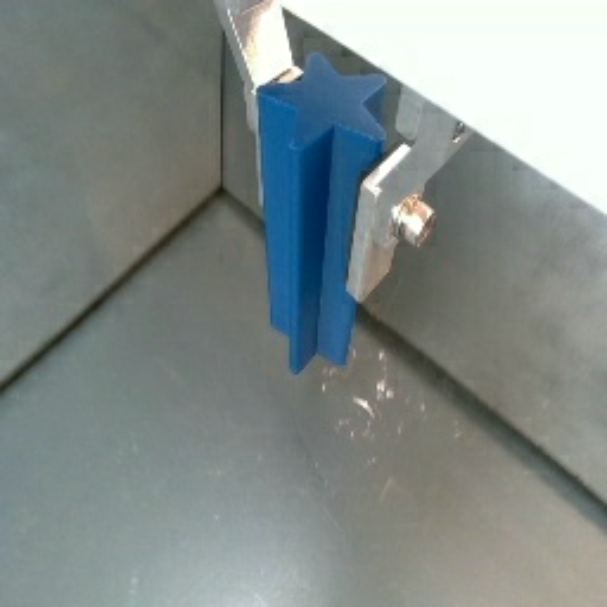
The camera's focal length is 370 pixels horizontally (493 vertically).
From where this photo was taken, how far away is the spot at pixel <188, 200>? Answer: around 29.5 cm
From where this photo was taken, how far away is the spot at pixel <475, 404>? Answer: around 21.9 cm
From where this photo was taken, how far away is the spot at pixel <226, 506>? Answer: around 19.8 cm
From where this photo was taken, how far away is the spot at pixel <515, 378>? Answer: around 19.9 cm
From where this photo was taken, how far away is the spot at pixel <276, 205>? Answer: around 13.8 cm
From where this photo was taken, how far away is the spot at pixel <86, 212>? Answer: around 25.5 cm
